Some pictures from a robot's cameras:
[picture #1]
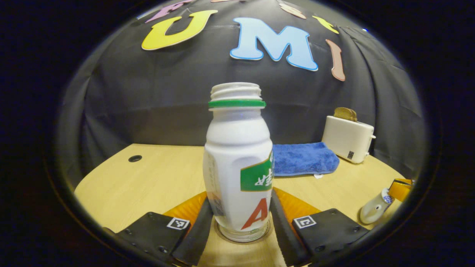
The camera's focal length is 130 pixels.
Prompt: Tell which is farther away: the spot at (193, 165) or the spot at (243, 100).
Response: spot at (193, 165)

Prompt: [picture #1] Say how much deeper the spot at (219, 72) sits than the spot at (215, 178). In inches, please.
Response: 11.7

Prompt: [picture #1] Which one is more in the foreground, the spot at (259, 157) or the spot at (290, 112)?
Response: spot at (259, 157)

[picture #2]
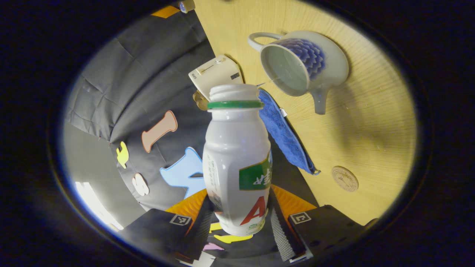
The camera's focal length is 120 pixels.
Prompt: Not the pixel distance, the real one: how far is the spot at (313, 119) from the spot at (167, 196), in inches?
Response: 36.2

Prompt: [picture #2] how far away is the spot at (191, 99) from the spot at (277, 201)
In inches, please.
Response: 26.8

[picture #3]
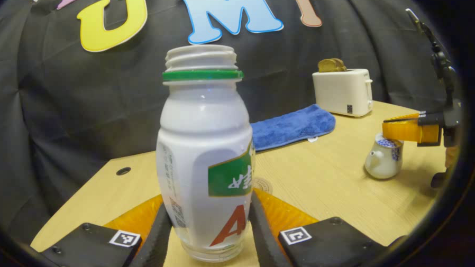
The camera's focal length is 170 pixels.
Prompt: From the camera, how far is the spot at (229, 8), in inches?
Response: 18.1

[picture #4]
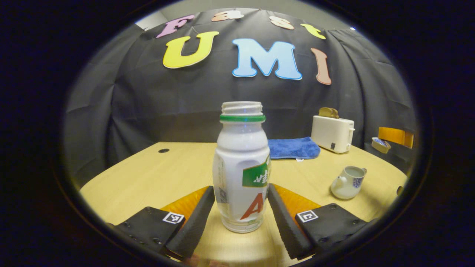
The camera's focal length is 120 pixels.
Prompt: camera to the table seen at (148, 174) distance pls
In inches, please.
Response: 11.0

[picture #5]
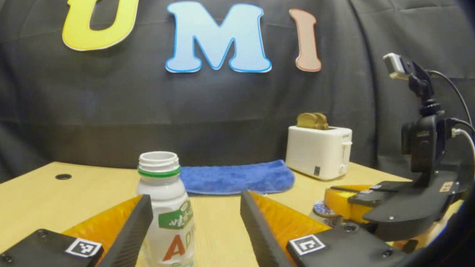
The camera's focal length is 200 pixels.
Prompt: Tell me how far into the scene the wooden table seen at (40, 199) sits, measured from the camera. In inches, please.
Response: 11.0

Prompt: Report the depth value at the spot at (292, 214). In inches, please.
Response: 4.7

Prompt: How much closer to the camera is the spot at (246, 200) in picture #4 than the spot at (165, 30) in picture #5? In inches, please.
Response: 18.1

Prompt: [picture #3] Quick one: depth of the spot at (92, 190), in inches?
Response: 13.6

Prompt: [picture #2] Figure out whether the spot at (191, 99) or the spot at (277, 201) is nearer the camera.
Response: spot at (277, 201)

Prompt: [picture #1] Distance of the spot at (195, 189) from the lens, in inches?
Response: 9.3

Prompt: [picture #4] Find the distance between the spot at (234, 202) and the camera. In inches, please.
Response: 3.9

